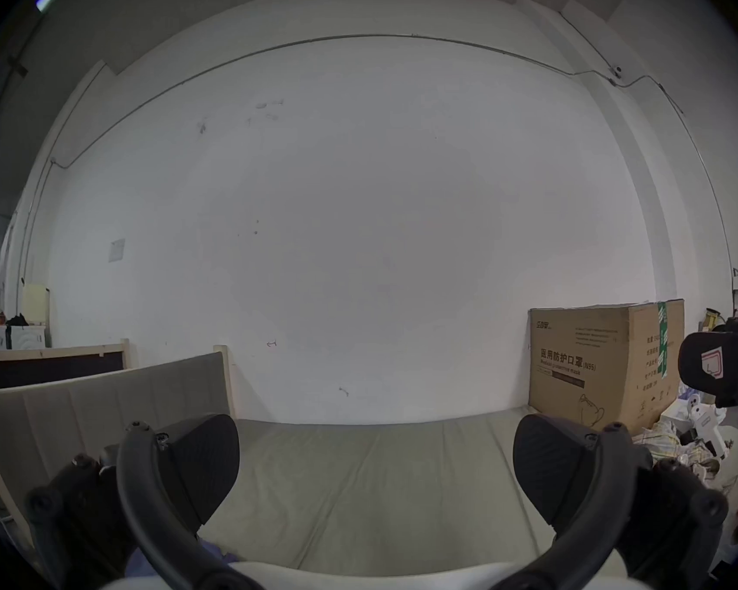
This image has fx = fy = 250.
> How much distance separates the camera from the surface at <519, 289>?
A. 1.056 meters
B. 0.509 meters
A
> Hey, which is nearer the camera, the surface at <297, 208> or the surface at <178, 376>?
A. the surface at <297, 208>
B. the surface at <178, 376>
B
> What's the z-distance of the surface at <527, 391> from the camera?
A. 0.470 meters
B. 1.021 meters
B
